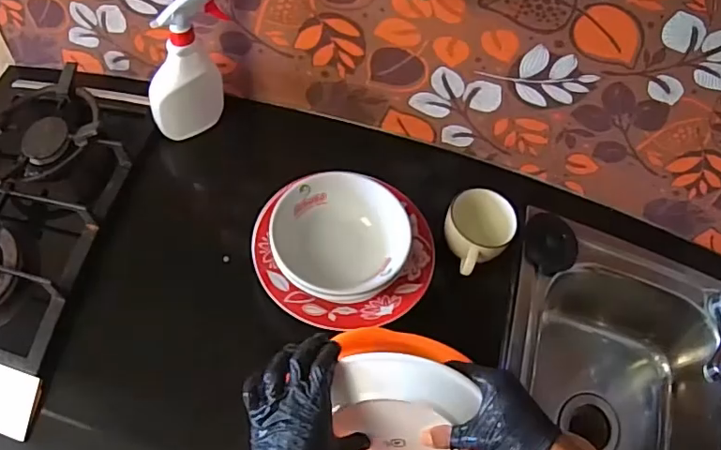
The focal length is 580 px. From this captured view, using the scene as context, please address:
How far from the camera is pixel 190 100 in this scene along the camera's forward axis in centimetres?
75.2

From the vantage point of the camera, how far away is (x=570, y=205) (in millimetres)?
855

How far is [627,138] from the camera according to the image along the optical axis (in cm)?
71.7

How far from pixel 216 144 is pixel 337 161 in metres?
0.193

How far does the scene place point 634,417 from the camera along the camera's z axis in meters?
0.856

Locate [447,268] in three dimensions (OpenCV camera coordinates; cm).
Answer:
(12.4, 6.0, 81.8)

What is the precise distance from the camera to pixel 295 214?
2.237 feet

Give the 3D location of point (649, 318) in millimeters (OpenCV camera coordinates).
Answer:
(551, 155, 993)

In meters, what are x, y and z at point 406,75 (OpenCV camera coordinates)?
(0.060, -0.201, 0.751)

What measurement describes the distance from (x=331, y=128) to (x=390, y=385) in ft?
1.615

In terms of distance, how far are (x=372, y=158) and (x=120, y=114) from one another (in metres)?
0.389

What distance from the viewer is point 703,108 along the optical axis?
2.067ft

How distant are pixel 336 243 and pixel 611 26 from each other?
0.414 meters

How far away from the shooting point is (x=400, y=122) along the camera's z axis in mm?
830

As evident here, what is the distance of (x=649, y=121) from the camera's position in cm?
68.3

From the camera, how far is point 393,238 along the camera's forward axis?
2.212 ft
